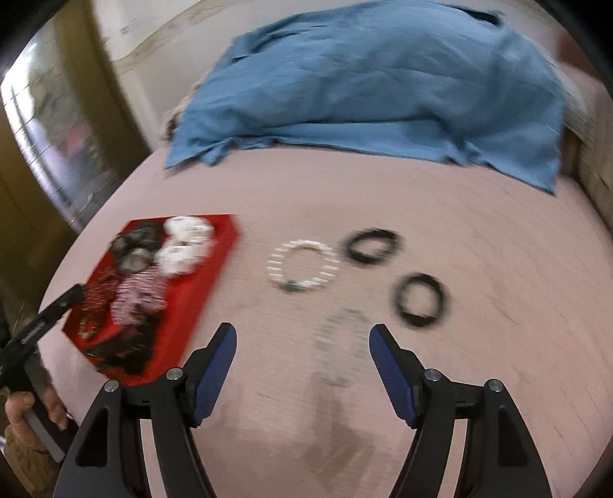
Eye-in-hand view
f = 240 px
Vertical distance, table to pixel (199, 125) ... 3.1 in
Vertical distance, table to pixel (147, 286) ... 1.6 in
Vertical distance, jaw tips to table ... 2.9 in
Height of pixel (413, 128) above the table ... 1.4 in
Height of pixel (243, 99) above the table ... 4.6 in
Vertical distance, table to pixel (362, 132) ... 0.9 in
